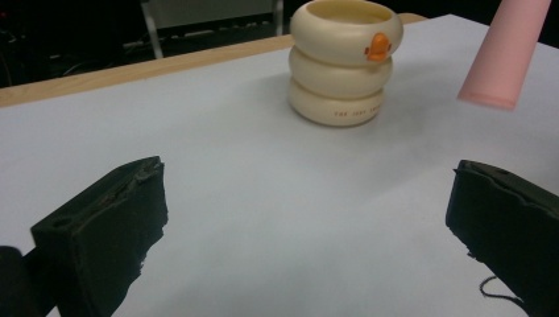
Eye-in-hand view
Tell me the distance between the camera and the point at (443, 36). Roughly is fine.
488 millimeters
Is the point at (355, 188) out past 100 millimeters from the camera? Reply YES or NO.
YES
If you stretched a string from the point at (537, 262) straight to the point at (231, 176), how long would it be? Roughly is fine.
203 millimeters
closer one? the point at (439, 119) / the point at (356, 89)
the point at (356, 89)
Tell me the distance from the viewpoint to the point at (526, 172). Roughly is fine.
253 millimeters
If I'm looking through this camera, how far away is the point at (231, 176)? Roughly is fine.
241 millimeters
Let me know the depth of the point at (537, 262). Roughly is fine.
64 millimeters
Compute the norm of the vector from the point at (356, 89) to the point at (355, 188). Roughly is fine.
91 millimeters
